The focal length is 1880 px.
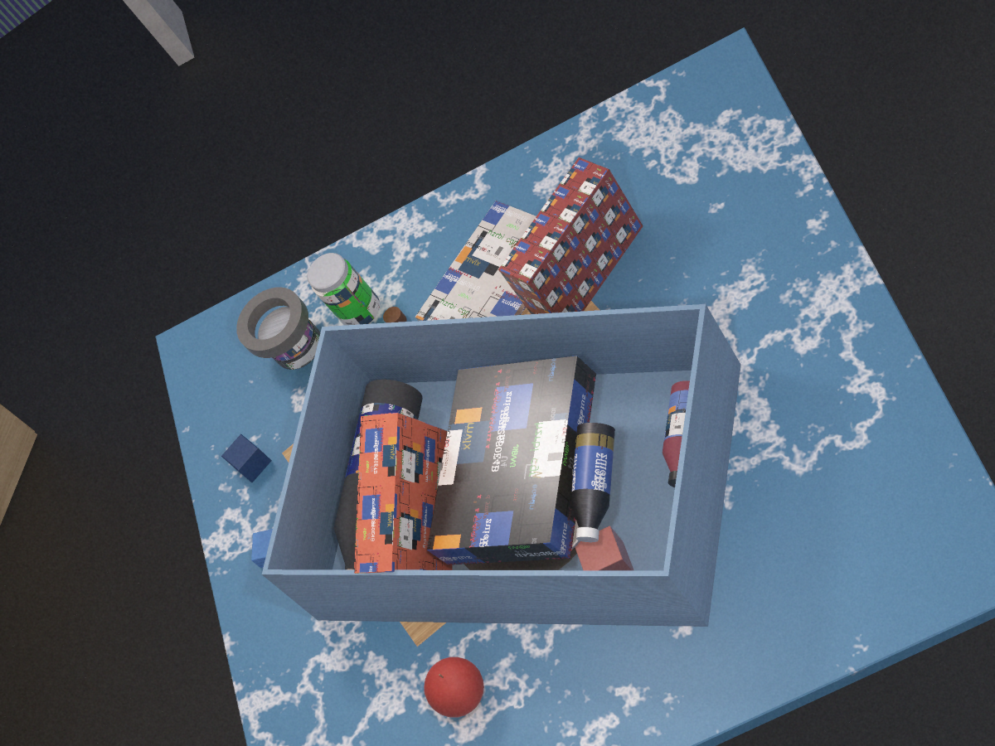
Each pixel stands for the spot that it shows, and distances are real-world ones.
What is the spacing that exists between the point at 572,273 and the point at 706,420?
368 mm

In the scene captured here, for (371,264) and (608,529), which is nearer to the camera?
(608,529)

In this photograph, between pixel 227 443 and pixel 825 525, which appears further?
pixel 227 443

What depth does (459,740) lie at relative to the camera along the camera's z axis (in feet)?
8.424

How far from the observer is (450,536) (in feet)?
8.438

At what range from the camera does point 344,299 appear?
2.927 m

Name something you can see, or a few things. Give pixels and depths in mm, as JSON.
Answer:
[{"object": "box", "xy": [397, 493], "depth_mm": 2563}]

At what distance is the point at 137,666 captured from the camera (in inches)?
157.72

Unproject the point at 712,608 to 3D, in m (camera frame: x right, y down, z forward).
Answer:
(0.288, 0.316, 2.516)

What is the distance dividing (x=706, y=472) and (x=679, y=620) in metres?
0.201

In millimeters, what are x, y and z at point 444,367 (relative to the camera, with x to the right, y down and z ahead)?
(-81, -8, 2837)

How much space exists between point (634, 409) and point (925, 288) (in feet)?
3.936

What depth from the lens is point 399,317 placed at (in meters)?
2.949

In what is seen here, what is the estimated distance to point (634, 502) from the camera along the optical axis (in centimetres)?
264.0

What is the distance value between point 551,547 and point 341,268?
64.7 centimetres

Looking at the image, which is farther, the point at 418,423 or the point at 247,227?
the point at 247,227

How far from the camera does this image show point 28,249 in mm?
4788

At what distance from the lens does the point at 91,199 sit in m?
4.787
